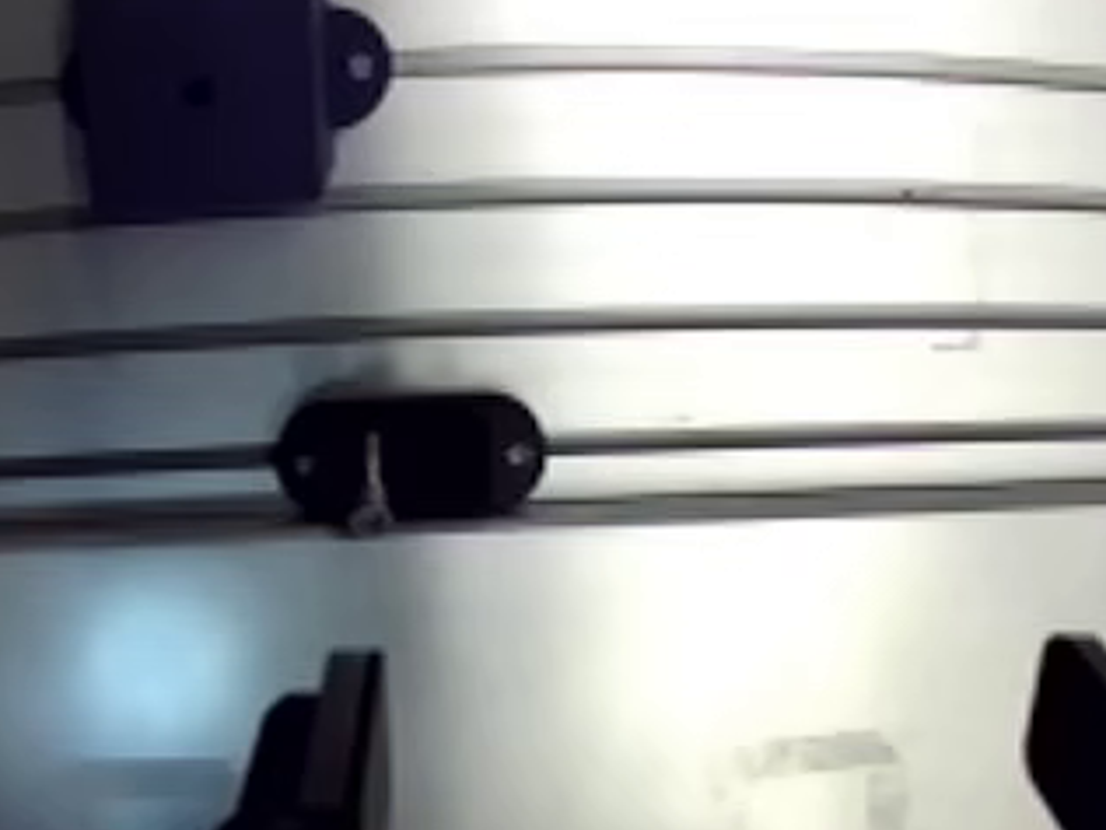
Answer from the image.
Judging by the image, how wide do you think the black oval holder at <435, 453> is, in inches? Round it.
2
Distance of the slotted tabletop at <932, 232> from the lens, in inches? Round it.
20
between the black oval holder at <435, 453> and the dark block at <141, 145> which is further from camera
black oval holder
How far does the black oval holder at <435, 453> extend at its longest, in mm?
106
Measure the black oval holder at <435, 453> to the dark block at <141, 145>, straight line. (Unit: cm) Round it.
17
